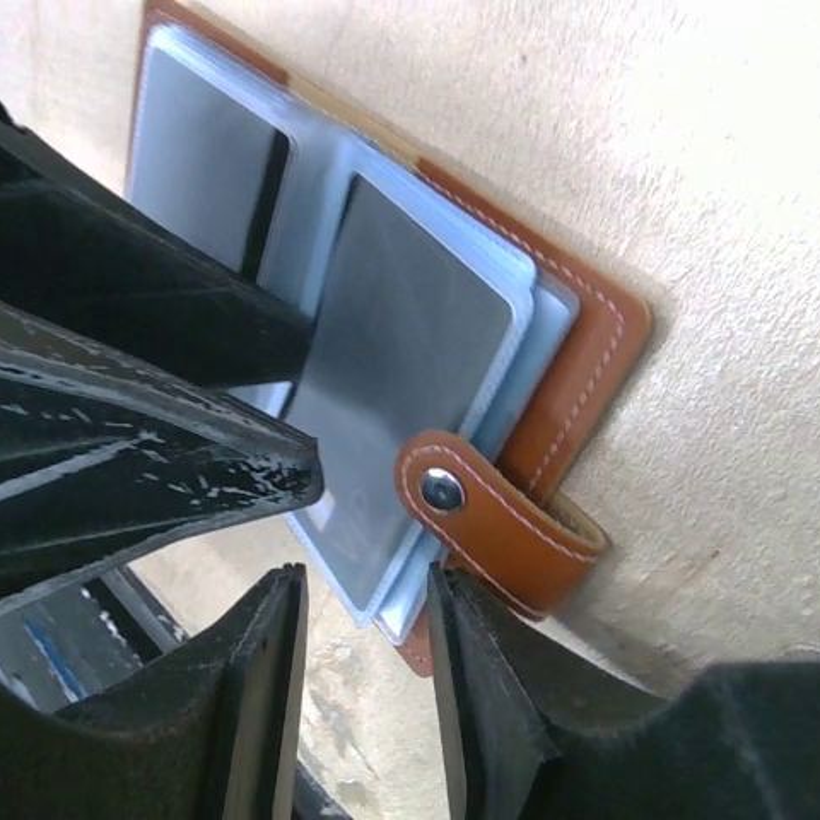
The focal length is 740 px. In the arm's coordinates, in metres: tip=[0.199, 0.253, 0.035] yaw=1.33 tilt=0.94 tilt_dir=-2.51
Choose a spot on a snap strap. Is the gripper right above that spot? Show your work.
Snap strap: at (479, 513)
Spot straight below the gripper: (417, 532)
Error right in the picture ≈ 0.022 m
Error up in the picture ≈ 0.013 m
Picture right, in the arm's axes = (cos(yaw), sin(yaw)) = (cos(1.33), sin(1.33)) = (0.238, 0.971)
Picture up, in the arm's axes = (-sin(yaw), cos(yaw)) = (-0.971, 0.238)
Move = error right × picture right + error up × picture up = 0.022 × (0.238, 0.971) + 0.013 × (-0.971, 0.238) = (-0.007, 0.024) m
Goal = tip + move = (0.199, 0.253) + (-0.007, 0.024) = (0.192, 0.277) m
Length of the move = √((-0.007)² + 0.024²) = 0.025 m
Lined up (within 0.02 m)? 0.025 ≥ 0.02, so no
